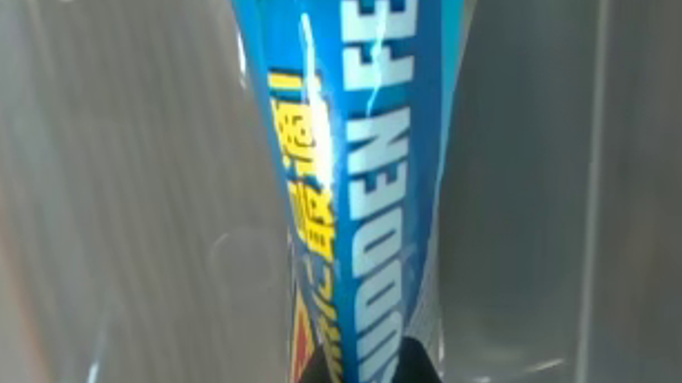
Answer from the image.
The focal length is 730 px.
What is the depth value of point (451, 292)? about 220 millimeters
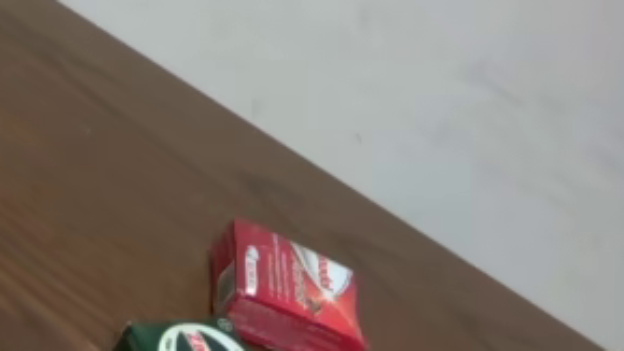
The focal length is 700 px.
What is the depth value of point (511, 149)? about 618 millimeters
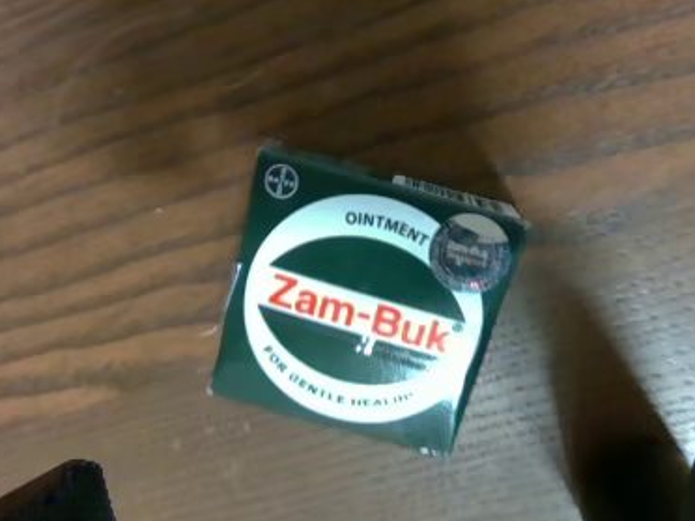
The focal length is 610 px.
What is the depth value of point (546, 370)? about 165 millimeters
